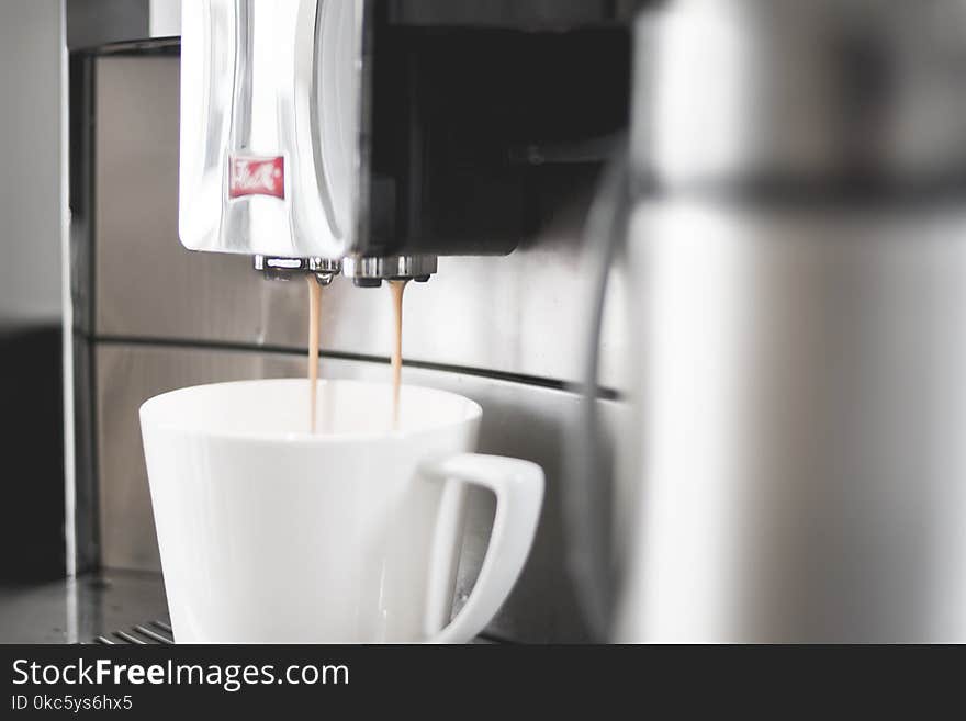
At what distance from the camera does the twin coffee spout seen at 350,268 appear?
Roughly 497 millimeters.
Let me know the length of the mug handle seen at 503,534.
Best guess, 49 millimeters.
Looking at this photo, what's the depth of the mug handle seen at 503,534?
That's 467 millimeters.
